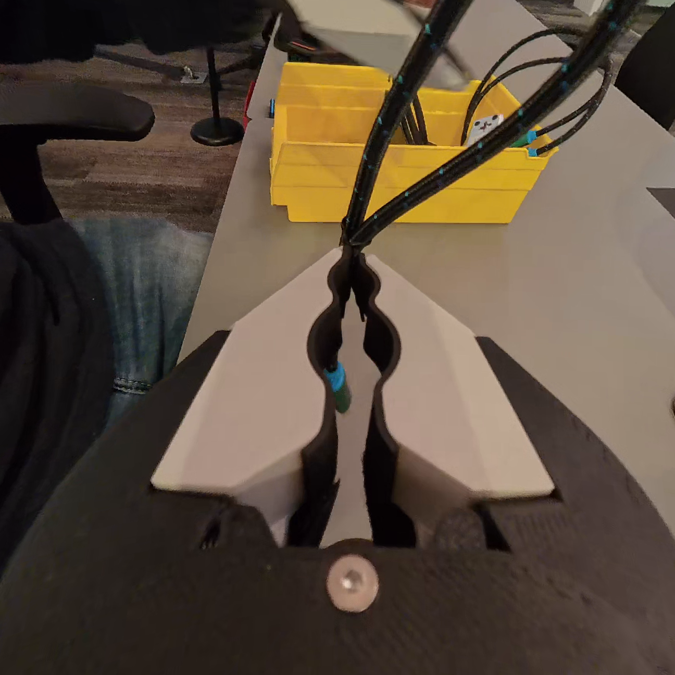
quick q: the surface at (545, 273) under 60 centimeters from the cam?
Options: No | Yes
Yes
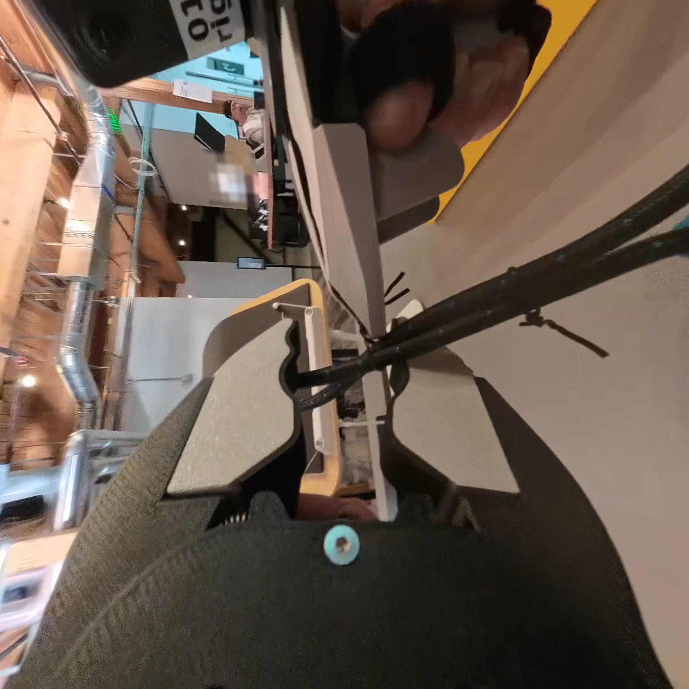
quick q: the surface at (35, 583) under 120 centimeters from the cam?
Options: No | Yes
No
